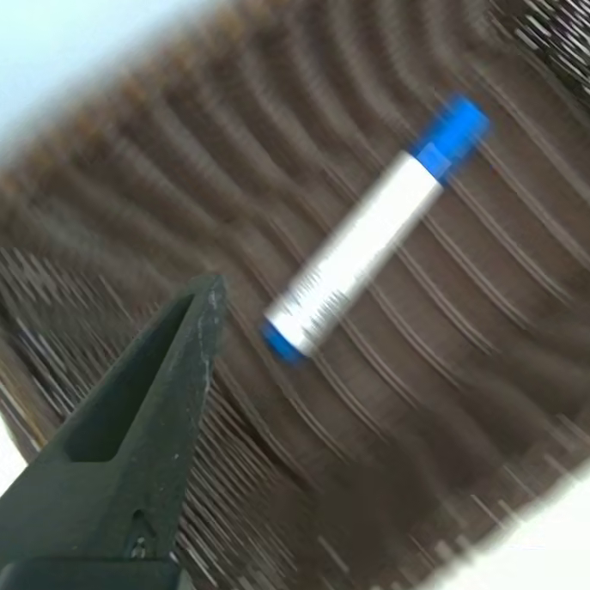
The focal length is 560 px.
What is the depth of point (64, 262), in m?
0.222
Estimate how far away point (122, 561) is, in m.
0.061
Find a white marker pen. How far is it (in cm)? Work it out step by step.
Location: (331, 280)
Edges: (274, 351), (474, 105)
Size in pixels = √((474 - 274)² + (351 - 105)²) = 317 px
Actual size ≈ 15.2 cm
Distance from the camera = focal length · actual size / size in pixels = 560 · 15.2 / 317 = 26.9 cm
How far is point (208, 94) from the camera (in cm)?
21.0
